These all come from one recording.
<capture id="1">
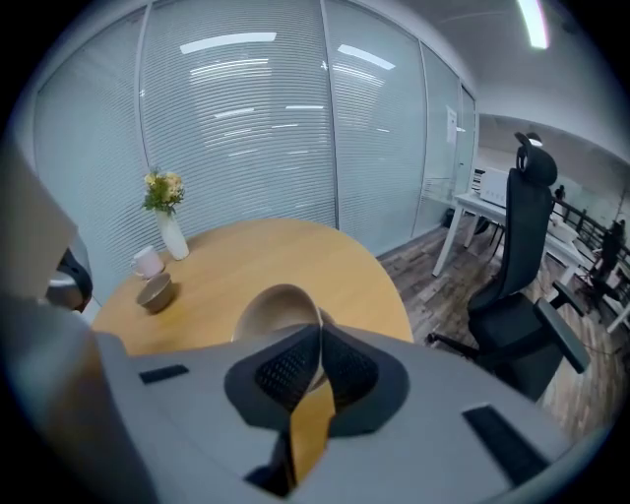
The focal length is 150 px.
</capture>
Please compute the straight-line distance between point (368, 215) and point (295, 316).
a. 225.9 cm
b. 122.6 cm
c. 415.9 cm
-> b
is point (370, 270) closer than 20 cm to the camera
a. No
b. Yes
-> a
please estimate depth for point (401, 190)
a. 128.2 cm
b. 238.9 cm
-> a
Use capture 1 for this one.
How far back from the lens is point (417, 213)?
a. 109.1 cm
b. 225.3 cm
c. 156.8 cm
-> c
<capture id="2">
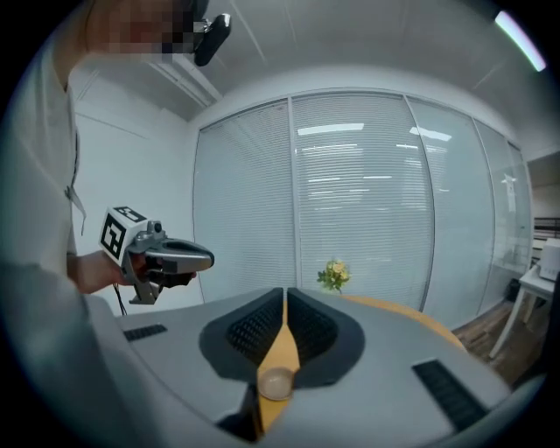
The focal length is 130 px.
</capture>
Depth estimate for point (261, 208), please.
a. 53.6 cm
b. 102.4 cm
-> b
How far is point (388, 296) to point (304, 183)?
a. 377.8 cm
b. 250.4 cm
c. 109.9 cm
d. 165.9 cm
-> c
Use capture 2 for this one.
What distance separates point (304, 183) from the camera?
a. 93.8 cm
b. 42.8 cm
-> a
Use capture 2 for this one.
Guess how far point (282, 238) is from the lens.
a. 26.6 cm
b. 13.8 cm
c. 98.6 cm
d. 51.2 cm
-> c
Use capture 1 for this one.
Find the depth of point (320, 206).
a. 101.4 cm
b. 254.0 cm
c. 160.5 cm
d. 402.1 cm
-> a
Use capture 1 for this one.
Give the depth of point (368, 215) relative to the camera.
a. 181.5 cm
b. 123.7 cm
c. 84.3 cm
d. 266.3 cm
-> b
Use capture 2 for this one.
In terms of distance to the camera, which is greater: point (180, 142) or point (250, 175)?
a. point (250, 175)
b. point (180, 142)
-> b
